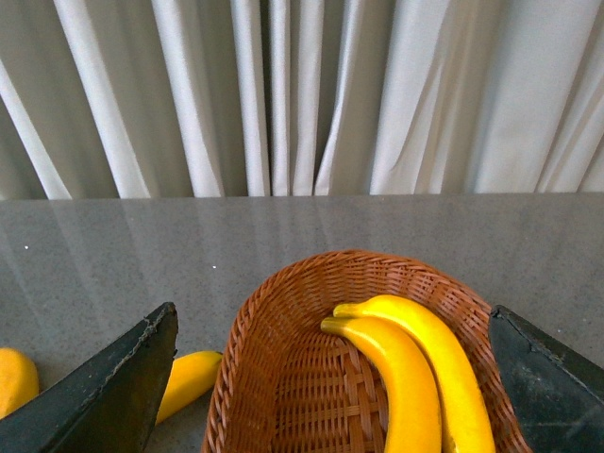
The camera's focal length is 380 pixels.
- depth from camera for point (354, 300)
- 0.418 meters
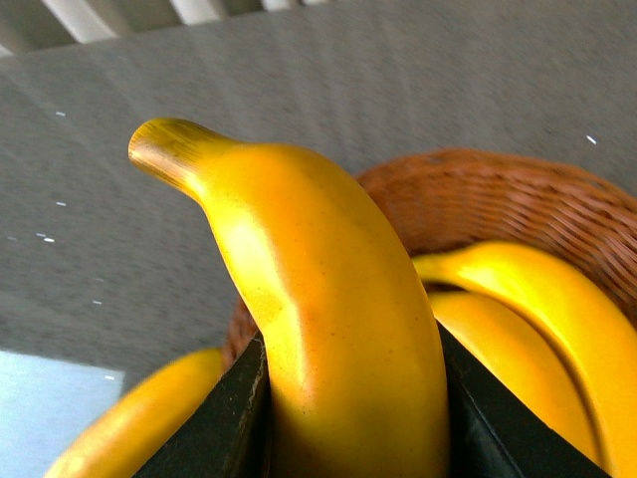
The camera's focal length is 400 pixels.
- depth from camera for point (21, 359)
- 0.284 meters
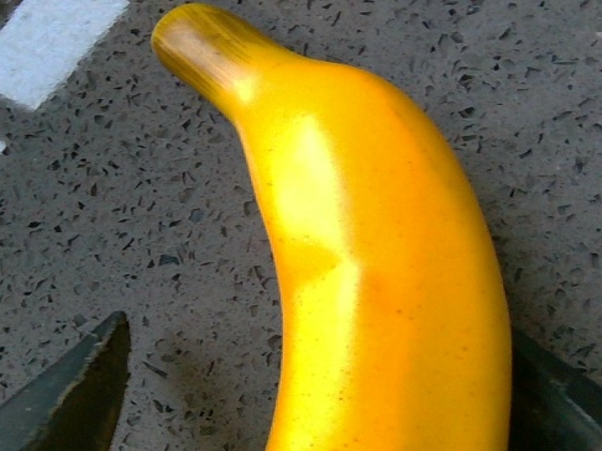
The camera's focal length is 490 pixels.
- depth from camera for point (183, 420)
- 0.105 meters
